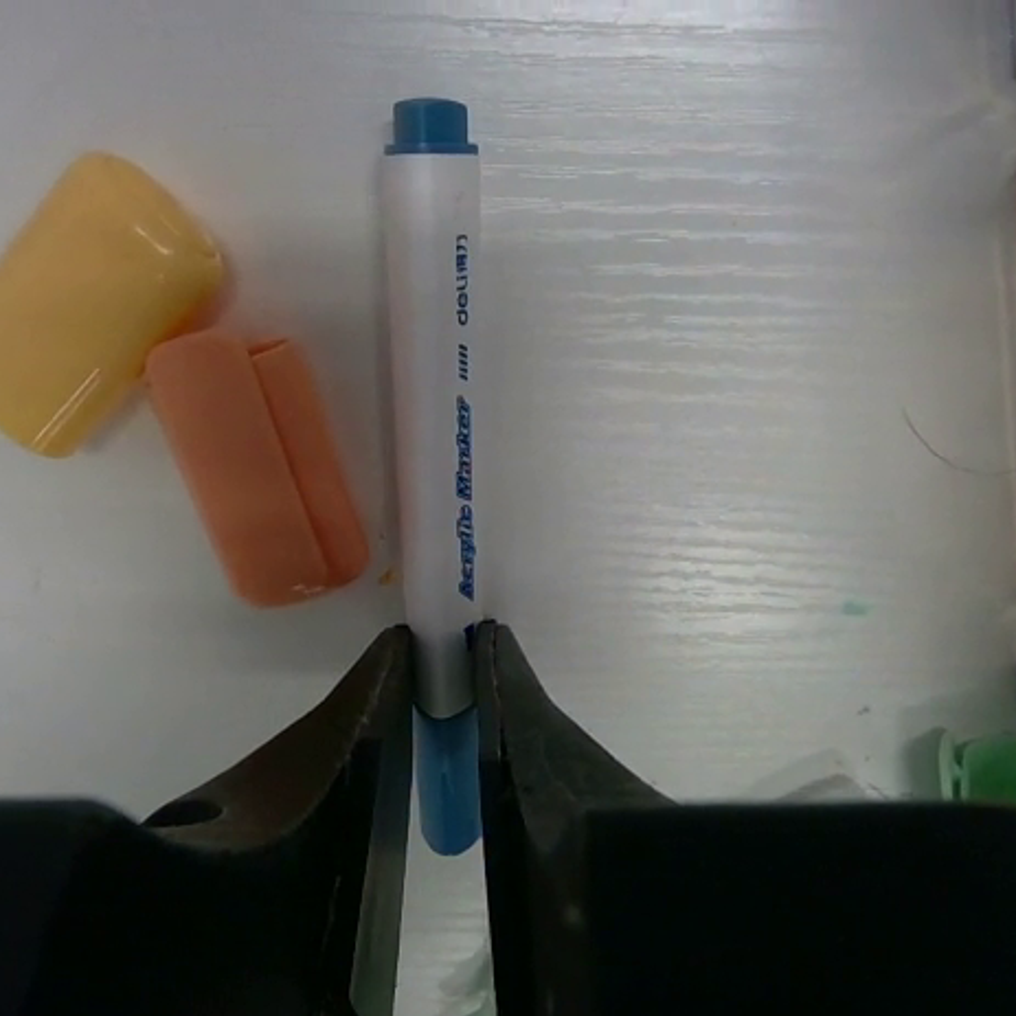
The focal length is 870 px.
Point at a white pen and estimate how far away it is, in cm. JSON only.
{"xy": [433, 159], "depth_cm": 11.7}
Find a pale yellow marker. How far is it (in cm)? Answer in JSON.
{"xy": [110, 268], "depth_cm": 11.6}
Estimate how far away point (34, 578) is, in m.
0.150
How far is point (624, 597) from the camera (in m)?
0.152
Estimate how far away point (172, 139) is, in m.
0.124
